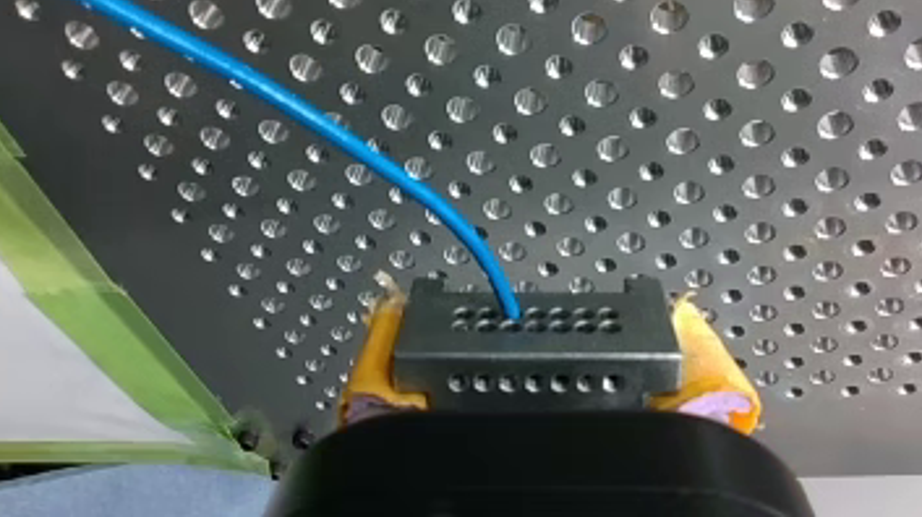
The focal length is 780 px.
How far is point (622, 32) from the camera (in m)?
0.201
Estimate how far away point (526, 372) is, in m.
0.114
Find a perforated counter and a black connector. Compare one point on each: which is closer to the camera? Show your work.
Perforated counter: at (852, 152), depth ≈ 22.1 cm
Black connector: at (536, 332), depth ≈ 11.8 cm
Comparison: 11.8 < 22.1
Answer: black connector
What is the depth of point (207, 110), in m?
0.236
